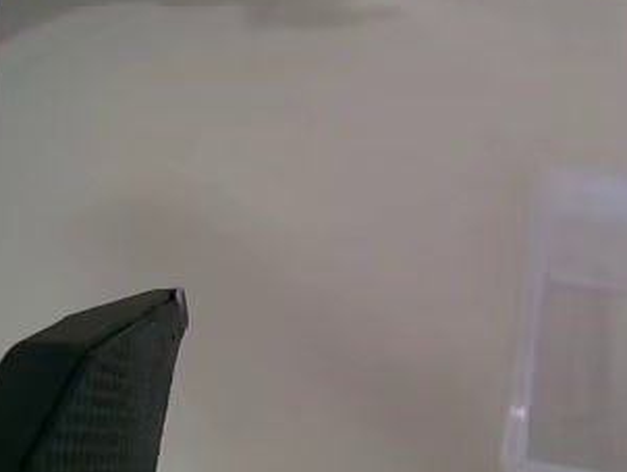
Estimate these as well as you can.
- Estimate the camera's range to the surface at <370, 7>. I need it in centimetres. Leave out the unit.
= 44.3
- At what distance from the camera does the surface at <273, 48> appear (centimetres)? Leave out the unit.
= 41.5
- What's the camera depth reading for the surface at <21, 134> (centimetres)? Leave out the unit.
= 37.4
